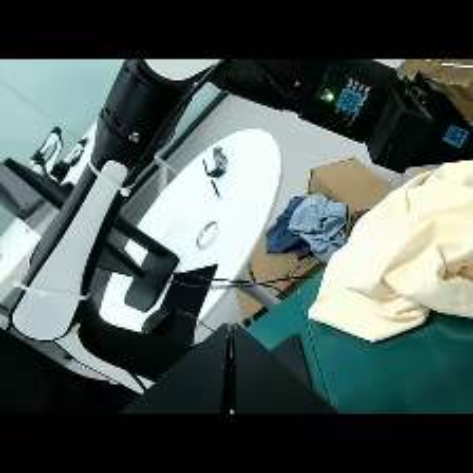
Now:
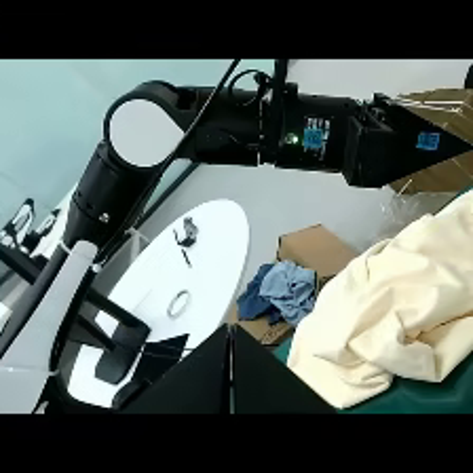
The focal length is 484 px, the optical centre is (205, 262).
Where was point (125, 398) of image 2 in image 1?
[155, 324]
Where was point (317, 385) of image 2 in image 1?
[349, 318]
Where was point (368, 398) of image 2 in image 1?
[401, 332]
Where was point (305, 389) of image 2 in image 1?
on the gripper
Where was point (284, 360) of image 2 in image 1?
[315, 291]
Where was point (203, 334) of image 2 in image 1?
[232, 266]
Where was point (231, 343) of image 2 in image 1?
on the gripper
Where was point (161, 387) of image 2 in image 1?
on the gripper
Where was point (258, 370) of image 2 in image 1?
on the gripper
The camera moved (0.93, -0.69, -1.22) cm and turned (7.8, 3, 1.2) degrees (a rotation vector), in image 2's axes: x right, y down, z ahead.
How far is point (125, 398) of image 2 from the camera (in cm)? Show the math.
Match in image 1: (155, 324)
Lens distortion: small
Corrected for the turn = (155, 324) rotated by (-7.8, -3, -1.2) degrees = (130, 395)
Disparity in x = 130 - 125 = 5 px, too small to triangulate
Estimated depth ≈ 102.3 cm
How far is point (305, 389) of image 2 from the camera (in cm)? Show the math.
Match in image 1: it moves with the camera, so can't triangulate
Estimated depth ≈ 11.3 cm
